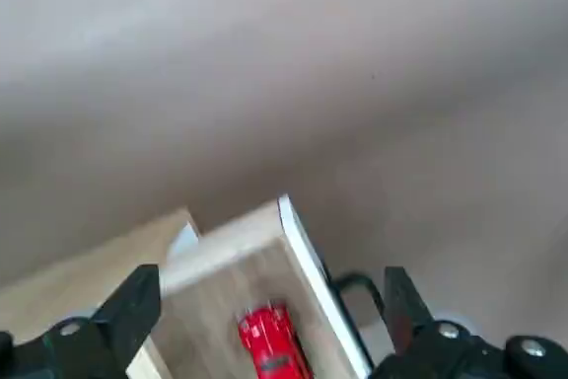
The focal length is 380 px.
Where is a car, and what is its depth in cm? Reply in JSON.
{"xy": [270, 350], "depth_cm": 31.6}
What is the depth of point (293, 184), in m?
0.455
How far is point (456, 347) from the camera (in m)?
0.089
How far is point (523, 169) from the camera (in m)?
0.468
